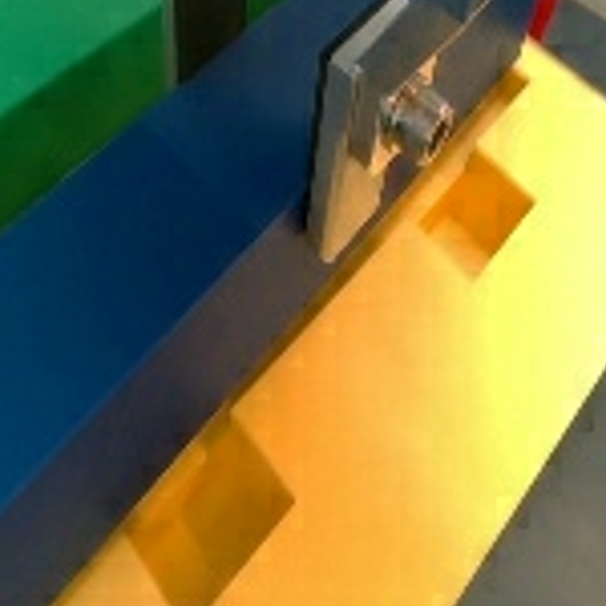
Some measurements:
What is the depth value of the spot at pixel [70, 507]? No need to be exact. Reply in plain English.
Roughly 0.11 m.
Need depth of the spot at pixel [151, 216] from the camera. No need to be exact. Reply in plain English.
0.12 m, roughly.
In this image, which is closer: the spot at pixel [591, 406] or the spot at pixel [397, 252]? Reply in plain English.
The spot at pixel [397, 252].
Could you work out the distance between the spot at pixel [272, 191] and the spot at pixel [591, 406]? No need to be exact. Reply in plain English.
0.15 m
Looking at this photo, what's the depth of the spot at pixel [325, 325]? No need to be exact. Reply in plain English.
The depth is 0.17 m.
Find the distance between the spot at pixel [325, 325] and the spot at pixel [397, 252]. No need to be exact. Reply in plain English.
Straight line: 0.03 m.
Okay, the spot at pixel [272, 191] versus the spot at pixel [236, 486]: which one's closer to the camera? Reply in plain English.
the spot at pixel [272, 191]
